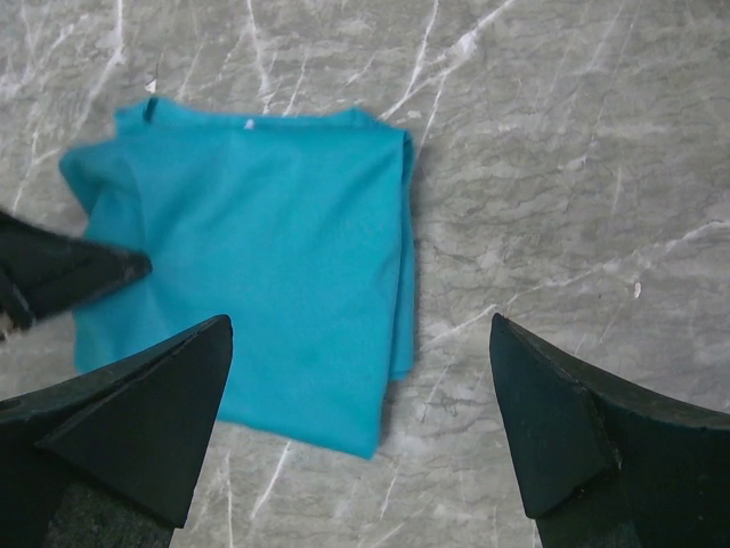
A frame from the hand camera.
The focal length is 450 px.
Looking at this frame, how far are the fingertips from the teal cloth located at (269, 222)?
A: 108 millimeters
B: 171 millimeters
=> B
